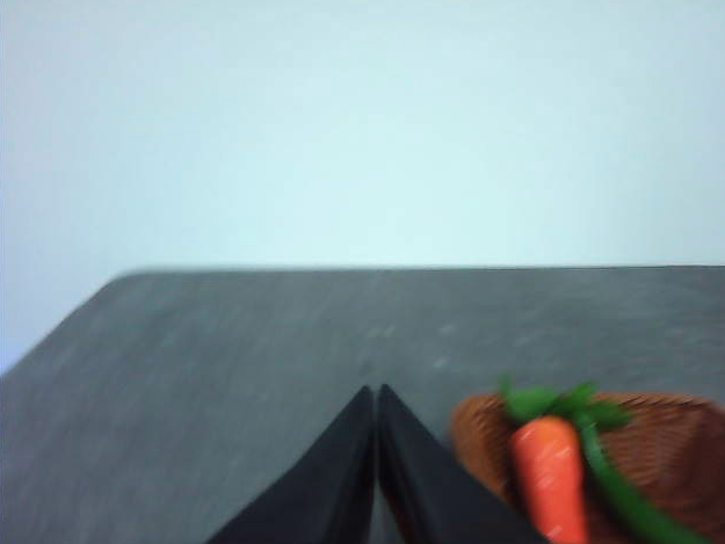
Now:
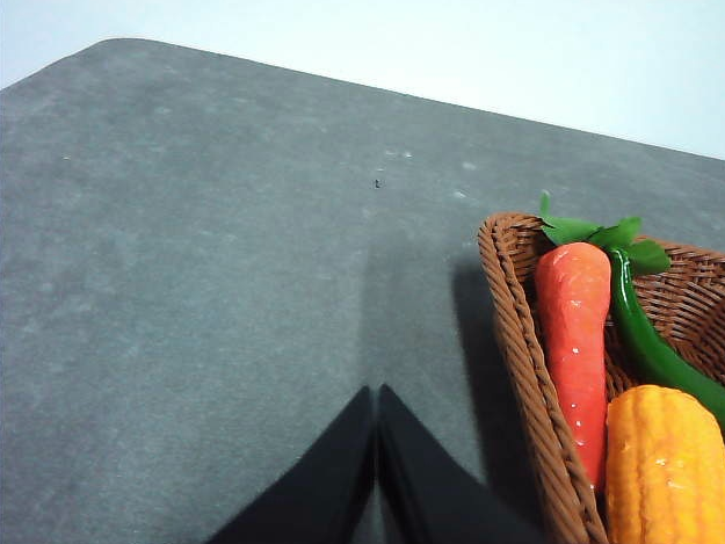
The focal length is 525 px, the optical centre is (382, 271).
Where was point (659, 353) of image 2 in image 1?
[639, 510]
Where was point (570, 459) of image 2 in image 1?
out of view
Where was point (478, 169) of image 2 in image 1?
[456, 332]
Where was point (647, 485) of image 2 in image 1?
out of view
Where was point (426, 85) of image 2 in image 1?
[398, 257]
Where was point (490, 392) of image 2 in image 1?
out of view
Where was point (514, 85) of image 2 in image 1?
[476, 242]
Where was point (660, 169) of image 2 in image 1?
[627, 292]
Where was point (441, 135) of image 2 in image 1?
[418, 302]
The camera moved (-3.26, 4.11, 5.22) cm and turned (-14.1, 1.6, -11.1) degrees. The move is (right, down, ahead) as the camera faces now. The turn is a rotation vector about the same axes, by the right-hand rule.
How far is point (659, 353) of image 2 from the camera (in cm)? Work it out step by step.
In image 1: (639, 510)
Lens distortion: small
With the camera's turn undone = (639, 510) rotated by (14.1, -1.6, 11.1) degrees = (567, 404)
Disparity in x = 567 - 659 = -92 px
Pixels from centre = 567 - 382 = 185 px
Depth = (focal length * move right - pixels from centre * move ahead) / disparity = (525 * (-3.26) - 185 * 5.22) / (-92) = (-1711.5 - 965.7) / (-92) = -2677.2 / (-92) = 29.1 cm
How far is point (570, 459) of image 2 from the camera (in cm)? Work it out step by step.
In image 1: out of view, so can't triangulate
Depth ~ 18.4 cm
